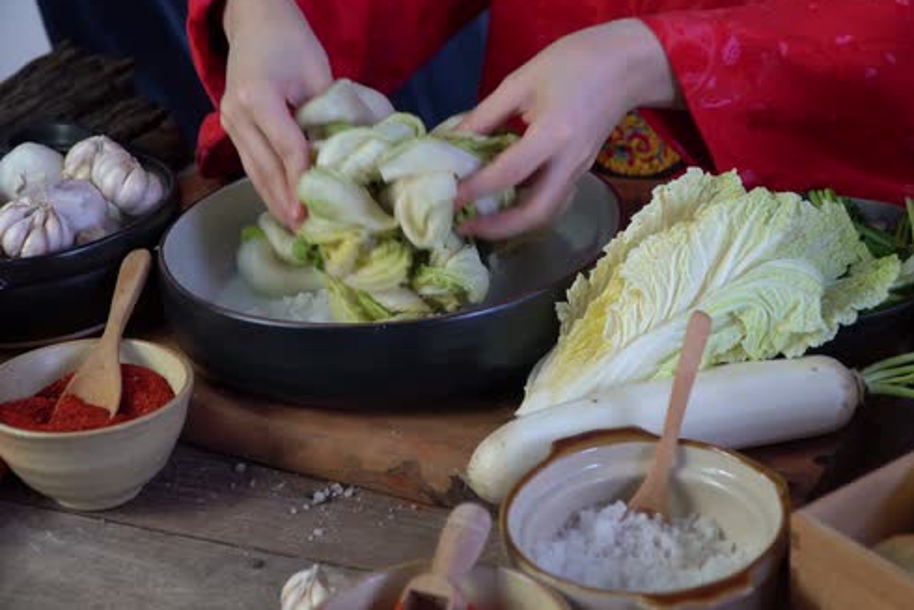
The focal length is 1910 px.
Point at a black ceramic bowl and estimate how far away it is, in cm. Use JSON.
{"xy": [373, 347], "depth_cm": 125.1}
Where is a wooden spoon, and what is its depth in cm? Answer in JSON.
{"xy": [672, 422], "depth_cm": 109.3}
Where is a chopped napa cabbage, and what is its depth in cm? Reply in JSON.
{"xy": [715, 275], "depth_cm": 127.5}
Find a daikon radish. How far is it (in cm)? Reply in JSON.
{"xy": [728, 407], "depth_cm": 120.5}
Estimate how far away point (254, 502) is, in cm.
124.7
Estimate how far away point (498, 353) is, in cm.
127.2
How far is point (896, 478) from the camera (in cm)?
101.3
